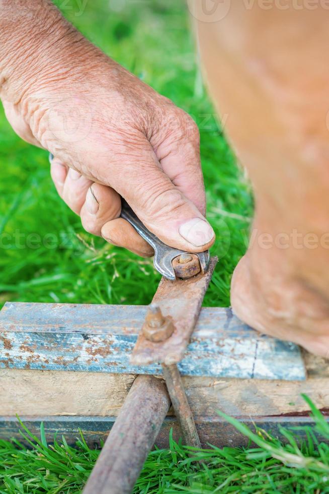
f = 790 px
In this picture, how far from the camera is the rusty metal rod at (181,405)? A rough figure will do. 0.46 m
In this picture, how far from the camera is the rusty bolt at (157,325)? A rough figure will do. 0.42 m
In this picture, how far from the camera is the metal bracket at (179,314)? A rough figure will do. 0.44 m
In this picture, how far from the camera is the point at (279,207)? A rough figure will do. 0.37 m
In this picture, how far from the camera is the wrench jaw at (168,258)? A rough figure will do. 0.49 m
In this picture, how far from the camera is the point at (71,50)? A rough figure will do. 0.55 m
